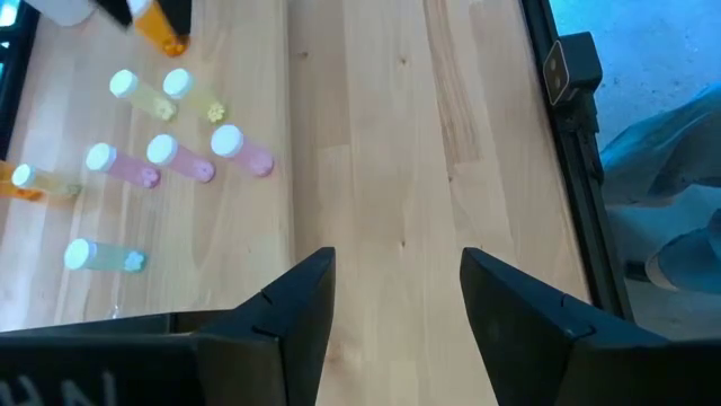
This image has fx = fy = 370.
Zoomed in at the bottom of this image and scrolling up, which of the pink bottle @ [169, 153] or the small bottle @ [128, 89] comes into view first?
the pink bottle
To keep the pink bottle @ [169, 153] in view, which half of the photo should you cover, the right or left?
right
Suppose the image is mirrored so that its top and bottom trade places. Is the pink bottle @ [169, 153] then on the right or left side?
left
